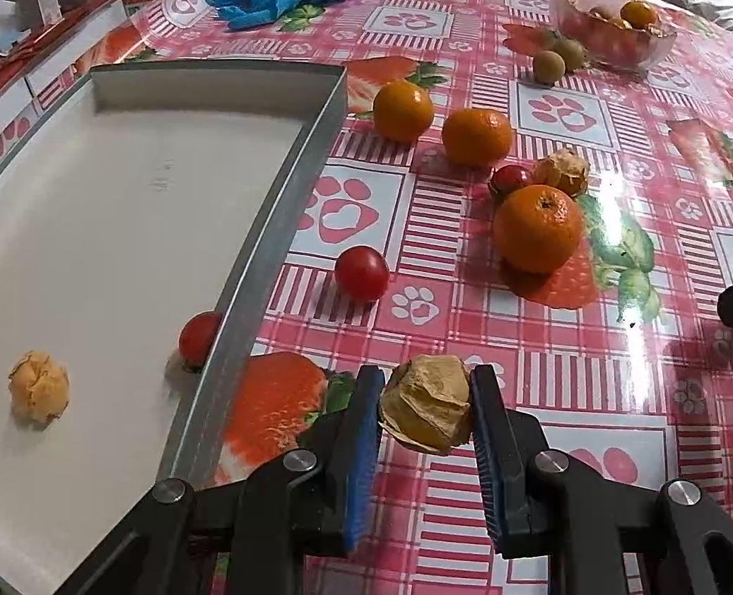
> Which is the far one, the papery husked fruit @ (427, 403) or the grey tray @ (275, 220)?
the grey tray
> I'd like the distance from the camera to the cherry tomato @ (201, 338). Use mm. No need to be exact.
roughly 150 mm
> Can you measure the grey tray @ (275, 220) to the papery husked fruit @ (427, 403), in mm? No need to be exact.
roughly 99 mm
> At what distance from the camera does the spot at pixel (242, 69) appear, in mm? No need to be exact.
roughly 237 mm
